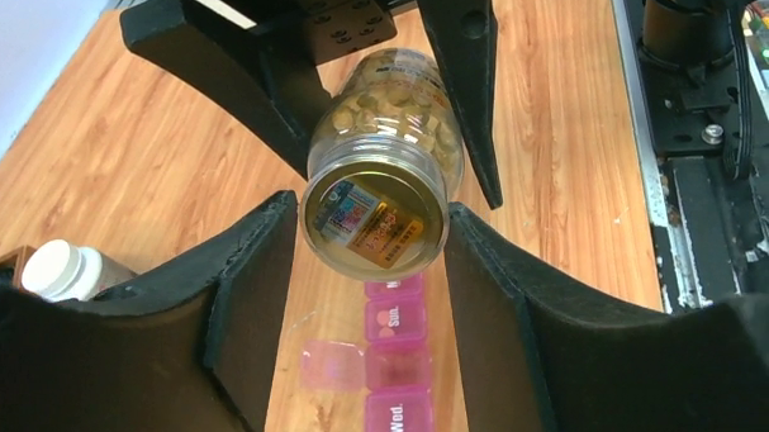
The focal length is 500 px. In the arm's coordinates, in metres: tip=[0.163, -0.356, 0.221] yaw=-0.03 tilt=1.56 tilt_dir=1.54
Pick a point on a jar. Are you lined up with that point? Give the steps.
Jar: pixel (384, 160)
Where the gripper would land, going straight down: (368, 206)
Error right in the picture ≈ 0.013 m
Error up in the picture ≈ -0.004 m
Picture right, in the arm's axes = (cos(yaw), sin(yaw)) = (cos(-0.03), sin(-0.03)) = (1.000, -0.030)
Picture up, in the arm's axes = (-sin(yaw), cos(yaw)) = (0.030, 1.000)
Move = error right × picture right + error up × picture up = 0.013 × (1.000, -0.030) + (-0.004) × (0.030, 1.000) = (0.013, -0.004) m
Goal = tip + move = (0.163, -0.356) + (0.013, -0.004) = (0.176, -0.360) m
Length of the move = √(0.013² + (-0.004)²) = 0.014 m
Lined up (within 0.02 m)? 0.014 < 0.02, so yes
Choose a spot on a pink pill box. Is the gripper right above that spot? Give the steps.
Pink pill box: pixel (395, 318)
Where the gripper would land, going straight down: (368, 206)
Error right in the picture ≈ -0.048 m (as if seen from straight overhead; perspective puts the point's pixel right of the landing spot)
Error up in the picture ≈ 0.035 m (as if seen from straight overhead; perspective puts the point's pixel below the landing spot)
Picture right, in the arm's axes = (cos(yaw), sin(yaw)) = (cos(-0.03), sin(-0.03)) = (1.000, -0.030)
Picture up, in the arm's axes = (-sin(yaw), cos(yaw)) = (0.030, 1.000)
Move = error right × picture right + error up × picture up = -0.048 × (1.000, -0.030) + 0.035 × (0.030, 1.000) = (-0.047, 0.036) m
Goal = tip + move = (0.163, -0.356) + (-0.047, 0.036) = (0.116, -0.320) m
Length of the move = √((-0.047)² + 0.036²) = 0.059 m
Lined up (within 0.02 m)? 0.059 ≥ 0.02, so no
